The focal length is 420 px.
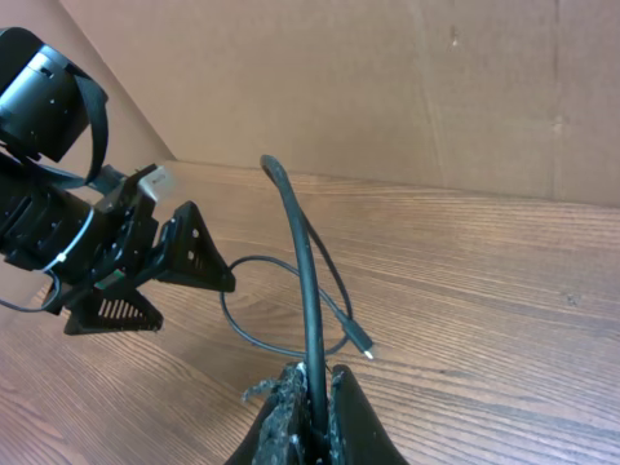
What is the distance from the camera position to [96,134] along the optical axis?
29.3cm

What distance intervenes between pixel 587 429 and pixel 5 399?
0.83 m

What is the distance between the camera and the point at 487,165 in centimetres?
54.4

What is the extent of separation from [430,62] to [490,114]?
93 mm

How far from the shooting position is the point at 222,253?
2.381 feet

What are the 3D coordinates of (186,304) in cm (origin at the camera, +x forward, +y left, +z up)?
(67.7, 19.6, -11.4)

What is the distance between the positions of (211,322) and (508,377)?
0.41m

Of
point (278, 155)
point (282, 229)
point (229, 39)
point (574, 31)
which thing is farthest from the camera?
point (278, 155)

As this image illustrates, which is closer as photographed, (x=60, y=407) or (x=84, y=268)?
(x=84, y=268)

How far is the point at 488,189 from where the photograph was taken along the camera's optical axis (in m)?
0.57

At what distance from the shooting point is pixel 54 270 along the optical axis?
0.29m

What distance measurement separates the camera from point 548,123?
0.45 m

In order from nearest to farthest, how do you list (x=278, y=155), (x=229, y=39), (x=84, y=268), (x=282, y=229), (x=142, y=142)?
(x=84, y=268) → (x=229, y=39) → (x=282, y=229) → (x=278, y=155) → (x=142, y=142)

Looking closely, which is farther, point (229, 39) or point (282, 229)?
point (282, 229)

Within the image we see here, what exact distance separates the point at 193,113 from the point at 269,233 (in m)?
0.31

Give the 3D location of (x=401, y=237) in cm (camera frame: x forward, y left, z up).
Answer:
(58.9, -12.9, -0.6)

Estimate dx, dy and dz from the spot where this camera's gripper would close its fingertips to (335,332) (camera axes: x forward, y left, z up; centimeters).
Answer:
(43.4, -2.9, -9.2)

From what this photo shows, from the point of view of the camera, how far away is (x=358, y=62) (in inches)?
20.91

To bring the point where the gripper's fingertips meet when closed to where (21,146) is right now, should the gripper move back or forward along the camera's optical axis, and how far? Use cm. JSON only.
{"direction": "forward", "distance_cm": 16.8}

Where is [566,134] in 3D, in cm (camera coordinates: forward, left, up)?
(45.2, -28.6, 10.9)

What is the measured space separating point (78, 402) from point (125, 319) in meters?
0.37

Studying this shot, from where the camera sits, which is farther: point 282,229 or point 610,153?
point 282,229

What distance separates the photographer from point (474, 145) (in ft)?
1.74

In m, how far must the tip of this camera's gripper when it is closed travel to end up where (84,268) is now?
0.26

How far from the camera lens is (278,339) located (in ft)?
1.84

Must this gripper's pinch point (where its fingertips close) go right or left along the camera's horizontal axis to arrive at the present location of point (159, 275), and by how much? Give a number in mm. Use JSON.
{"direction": "left", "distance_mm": 106}

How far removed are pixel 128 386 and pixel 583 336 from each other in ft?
1.92
